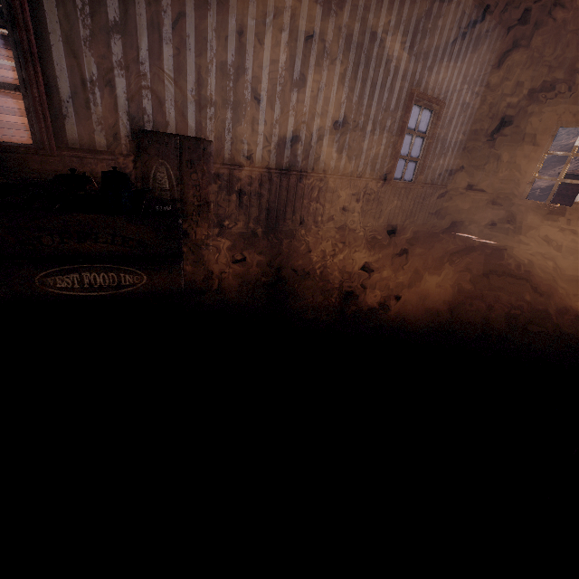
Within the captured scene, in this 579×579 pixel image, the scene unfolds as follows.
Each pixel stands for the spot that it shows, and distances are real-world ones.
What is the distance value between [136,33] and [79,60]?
564 millimetres

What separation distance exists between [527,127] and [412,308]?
5653mm

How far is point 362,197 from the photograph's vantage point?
5238mm

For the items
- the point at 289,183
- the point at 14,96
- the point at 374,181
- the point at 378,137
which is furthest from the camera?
the point at 14,96

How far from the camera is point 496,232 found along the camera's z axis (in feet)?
20.5

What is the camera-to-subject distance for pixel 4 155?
2.40 meters

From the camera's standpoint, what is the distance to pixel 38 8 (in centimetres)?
227

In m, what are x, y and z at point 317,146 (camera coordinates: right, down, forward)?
(0.42, -2.12, 4.28)

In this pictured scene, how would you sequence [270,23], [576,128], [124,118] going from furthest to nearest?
[576,128] > [270,23] > [124,118]

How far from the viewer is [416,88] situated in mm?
4930

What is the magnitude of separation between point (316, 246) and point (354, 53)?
2718mm

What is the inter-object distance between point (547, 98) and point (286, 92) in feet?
16.9

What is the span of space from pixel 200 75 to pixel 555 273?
17.8 feet

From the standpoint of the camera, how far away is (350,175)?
4898mm

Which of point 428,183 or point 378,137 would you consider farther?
point 428,183

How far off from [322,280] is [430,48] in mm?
4687

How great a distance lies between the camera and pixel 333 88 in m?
4.03

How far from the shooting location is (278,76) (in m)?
3.53

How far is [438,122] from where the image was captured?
217 inches

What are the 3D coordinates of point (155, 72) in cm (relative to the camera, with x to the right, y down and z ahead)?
(-132, -213, 284)

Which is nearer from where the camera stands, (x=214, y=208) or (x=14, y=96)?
(x=214, y=208)

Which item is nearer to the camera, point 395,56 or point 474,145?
point 395,56

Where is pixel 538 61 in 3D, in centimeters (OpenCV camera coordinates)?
(458, -418, 532)
